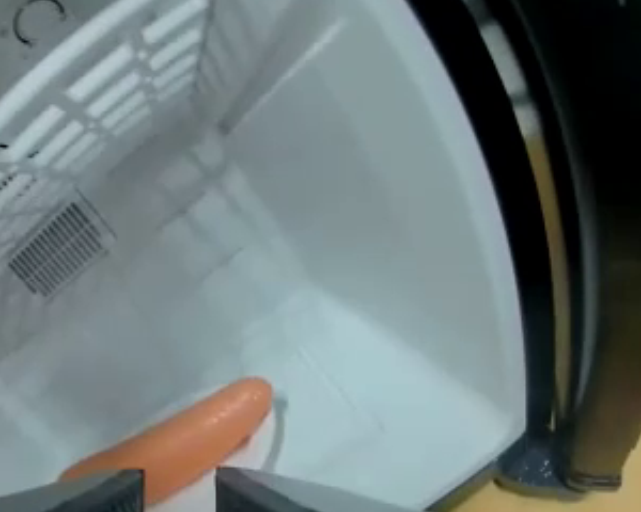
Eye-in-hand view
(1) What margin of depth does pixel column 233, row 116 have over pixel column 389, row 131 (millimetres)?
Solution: 93
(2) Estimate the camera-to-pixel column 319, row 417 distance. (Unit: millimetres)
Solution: 186
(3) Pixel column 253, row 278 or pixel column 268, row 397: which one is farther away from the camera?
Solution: pixel column 253, row 278
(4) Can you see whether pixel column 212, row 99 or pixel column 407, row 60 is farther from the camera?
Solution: pixel column 212, row 99
